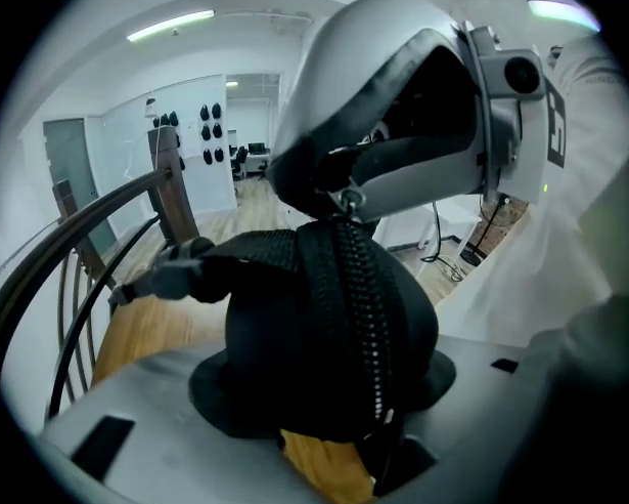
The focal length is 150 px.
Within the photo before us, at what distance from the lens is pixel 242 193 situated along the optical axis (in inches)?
137.74

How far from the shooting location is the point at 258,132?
14.640 feet

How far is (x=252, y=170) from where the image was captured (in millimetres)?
4900

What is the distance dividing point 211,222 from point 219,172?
2.943 ft

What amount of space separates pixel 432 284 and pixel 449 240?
1018 millimetres

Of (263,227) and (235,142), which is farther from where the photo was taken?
(235,142)

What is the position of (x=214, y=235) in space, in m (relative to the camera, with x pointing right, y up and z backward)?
(-1.408, 0.231, -1.959)

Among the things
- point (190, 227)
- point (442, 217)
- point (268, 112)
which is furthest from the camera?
point (268, 112)

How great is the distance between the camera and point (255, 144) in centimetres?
466.5

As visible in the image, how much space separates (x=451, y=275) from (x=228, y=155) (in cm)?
371.7

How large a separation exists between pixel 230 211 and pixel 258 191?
1306 mm

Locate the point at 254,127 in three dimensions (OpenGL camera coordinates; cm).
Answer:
(-214.2, 431.6, -432.0)

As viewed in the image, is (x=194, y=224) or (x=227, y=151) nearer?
(x=194, y=224)

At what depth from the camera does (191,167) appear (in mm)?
2060

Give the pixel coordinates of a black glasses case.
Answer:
(299, 325)

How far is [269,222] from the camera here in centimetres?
230.8

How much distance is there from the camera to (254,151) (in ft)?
15.74

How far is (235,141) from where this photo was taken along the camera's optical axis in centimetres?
443.9
